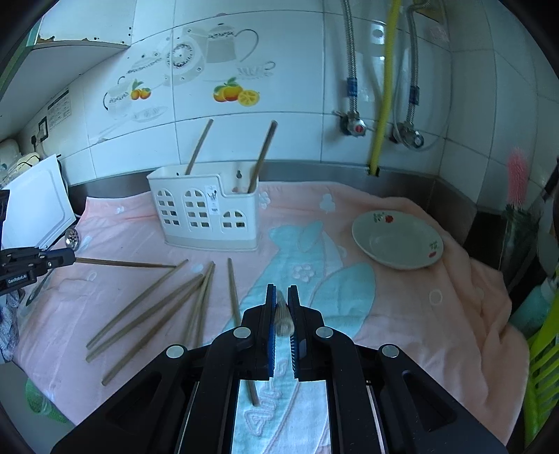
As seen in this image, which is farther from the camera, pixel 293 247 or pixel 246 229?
pixel 293 247

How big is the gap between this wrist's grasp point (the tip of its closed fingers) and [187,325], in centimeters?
18.7

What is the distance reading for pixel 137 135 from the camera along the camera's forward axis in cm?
41.0

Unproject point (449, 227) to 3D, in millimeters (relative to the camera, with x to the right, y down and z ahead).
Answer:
(392, -23, 379)

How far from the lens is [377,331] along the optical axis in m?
0.236

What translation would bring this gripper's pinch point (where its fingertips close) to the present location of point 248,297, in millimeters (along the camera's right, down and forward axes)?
(-44, 47, 163)

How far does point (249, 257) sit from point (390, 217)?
0.309 metres

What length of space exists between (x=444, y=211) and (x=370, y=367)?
503 millimetres

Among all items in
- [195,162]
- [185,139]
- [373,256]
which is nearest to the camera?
[373,256]

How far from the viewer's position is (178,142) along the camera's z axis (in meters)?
0.429

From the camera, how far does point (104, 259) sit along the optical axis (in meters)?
0.340

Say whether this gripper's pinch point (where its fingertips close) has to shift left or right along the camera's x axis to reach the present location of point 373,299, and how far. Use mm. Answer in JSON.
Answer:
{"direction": "right", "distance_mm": 135}

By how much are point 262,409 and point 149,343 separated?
16.3cm

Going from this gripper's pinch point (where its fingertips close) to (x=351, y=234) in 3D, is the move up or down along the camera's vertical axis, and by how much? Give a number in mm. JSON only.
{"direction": "up", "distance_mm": 43}

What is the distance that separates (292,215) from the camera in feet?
1.545

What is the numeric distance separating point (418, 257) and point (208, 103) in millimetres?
521

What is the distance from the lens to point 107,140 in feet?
1.335

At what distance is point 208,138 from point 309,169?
235mm

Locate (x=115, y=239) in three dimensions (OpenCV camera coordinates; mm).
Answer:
(-386, 3, 399)

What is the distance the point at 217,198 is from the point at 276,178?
173 mm

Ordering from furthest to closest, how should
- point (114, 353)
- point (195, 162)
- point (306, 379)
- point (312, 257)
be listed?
point (195, 162), point (312, 257), point (114, 353), point (306, 379)

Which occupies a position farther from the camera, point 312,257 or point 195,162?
point 195,162

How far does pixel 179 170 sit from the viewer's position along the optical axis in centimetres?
36.0

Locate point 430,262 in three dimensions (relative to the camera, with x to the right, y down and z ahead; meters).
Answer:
(0.255, 0.042, 0.293)

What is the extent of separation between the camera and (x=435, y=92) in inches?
12.42

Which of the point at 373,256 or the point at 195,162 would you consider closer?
the point at 373,256

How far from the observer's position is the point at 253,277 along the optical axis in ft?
1.064
